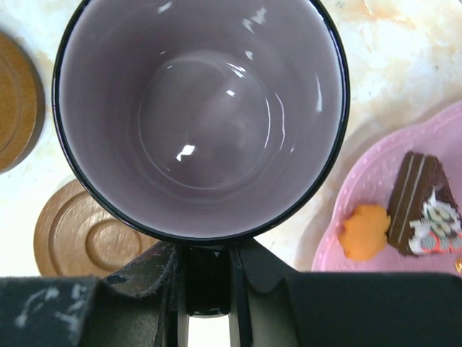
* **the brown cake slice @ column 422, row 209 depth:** 0.20 m
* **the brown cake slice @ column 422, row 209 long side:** 0.06 m
